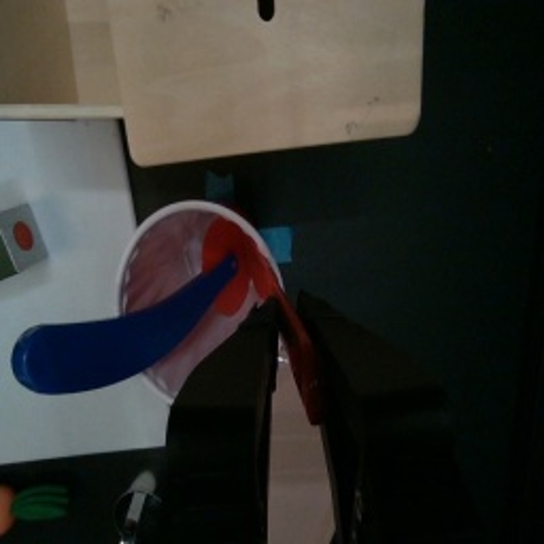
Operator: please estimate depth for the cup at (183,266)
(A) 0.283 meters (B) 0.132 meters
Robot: (A)
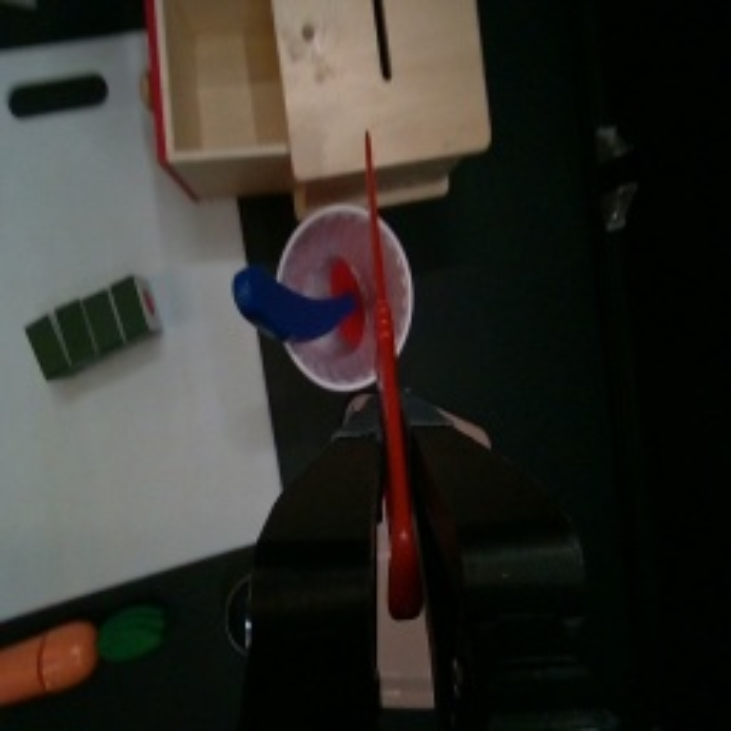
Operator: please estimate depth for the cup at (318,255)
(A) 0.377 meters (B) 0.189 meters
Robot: (A)
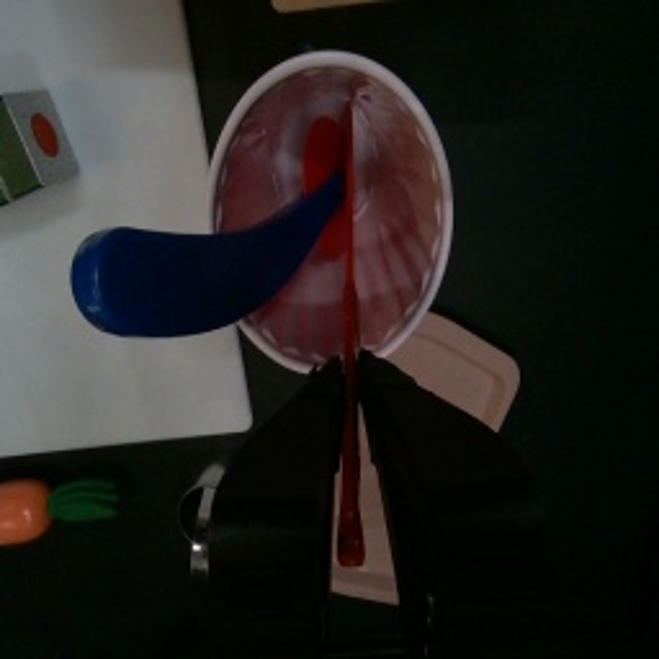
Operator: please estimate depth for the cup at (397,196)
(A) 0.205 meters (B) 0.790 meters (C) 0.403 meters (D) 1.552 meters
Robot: (A)
